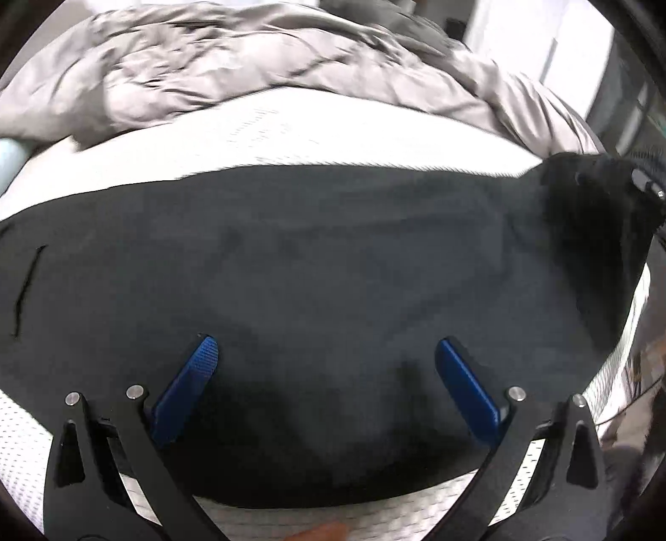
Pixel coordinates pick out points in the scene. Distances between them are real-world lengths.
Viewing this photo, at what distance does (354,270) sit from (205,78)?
528 millimetres

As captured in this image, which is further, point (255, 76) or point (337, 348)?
point (255, 76)

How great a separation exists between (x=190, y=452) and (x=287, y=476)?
0.054m

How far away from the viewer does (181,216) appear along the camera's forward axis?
185 mm

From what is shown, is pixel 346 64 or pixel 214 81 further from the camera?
pixel 346 64

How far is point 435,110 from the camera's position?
548 mm

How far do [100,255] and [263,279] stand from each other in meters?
0.154

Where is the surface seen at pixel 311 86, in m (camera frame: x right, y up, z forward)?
(-0.049, 0.446, 0.522)

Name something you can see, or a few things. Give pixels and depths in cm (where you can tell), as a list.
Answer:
- crumpled grey duvet [248,60]: 42.2 cm
- white mesh mattress [311,136]

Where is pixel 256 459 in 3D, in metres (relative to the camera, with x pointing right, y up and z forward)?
(-0.038, -0.097, 0.104)

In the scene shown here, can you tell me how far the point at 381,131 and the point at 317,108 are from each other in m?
0.141

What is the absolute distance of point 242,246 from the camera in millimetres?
169

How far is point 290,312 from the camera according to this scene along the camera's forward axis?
146 millimetres

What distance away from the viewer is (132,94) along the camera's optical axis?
0.979 feet

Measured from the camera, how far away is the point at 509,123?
54.8 centimetres

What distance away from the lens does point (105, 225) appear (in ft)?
0.570

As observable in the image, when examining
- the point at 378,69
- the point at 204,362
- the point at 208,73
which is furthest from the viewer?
the point at 378,69

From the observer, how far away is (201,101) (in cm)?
38.9
